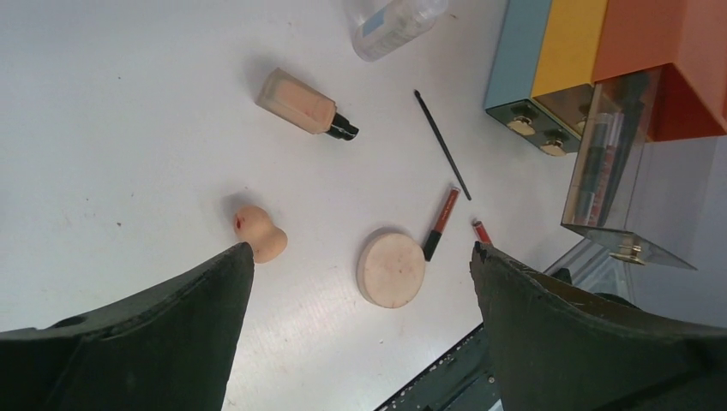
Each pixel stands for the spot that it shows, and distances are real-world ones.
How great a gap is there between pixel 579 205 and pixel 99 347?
15.77 inches

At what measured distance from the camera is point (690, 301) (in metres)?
0.680

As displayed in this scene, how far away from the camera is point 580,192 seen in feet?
1.206

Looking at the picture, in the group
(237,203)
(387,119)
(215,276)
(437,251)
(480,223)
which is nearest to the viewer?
(215,276)

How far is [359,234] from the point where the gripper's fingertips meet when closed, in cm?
26.3

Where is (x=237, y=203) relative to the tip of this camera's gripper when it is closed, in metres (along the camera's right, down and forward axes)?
(-0.117, -0.021, 0.193)

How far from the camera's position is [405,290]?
1.419 ft

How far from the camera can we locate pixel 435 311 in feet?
1.557

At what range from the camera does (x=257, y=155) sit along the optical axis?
0.352 meters

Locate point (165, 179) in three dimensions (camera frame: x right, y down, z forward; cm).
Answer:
(-17.0, -2.3, 31.1)

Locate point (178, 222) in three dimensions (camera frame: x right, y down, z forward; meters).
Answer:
(-0.162, 0.013, 0.317)

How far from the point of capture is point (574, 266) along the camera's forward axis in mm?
642

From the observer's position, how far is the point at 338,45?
1.297 feet

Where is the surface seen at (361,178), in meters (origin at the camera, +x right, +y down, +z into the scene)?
(-0.005, -0.032, 0.412)

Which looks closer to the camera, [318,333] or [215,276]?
[215,276]

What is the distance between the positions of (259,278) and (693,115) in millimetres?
486

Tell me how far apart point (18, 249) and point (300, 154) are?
0.231m

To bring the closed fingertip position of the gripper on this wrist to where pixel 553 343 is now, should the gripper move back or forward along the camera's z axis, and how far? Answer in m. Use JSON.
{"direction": "back", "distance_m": 0.065}

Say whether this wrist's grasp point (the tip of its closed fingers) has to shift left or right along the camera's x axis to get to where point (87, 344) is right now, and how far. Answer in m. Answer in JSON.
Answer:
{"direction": "left", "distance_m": 0.045}

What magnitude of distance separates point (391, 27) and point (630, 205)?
282 millimetres

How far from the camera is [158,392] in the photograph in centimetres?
8.1

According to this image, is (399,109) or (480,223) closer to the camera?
(399,109)

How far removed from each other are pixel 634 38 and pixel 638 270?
0.557m

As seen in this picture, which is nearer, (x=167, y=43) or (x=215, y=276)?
(x=215, y=276)

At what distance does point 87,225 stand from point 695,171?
0.606m

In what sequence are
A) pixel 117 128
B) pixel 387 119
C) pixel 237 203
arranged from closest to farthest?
pixel 117 128
pixel 237 203
pixel 387 119

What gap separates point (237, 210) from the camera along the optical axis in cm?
34.3
